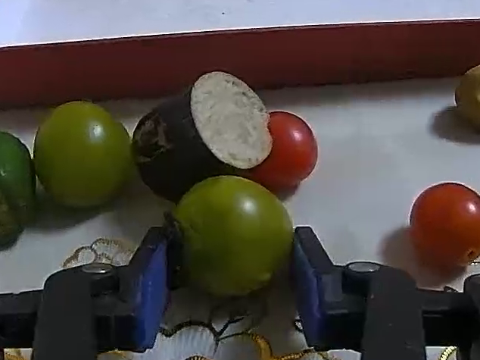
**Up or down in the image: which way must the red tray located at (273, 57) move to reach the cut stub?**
down

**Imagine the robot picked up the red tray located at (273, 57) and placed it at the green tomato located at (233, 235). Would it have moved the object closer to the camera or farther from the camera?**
closer

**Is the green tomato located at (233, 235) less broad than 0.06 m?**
yes

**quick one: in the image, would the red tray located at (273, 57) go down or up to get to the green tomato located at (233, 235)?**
down

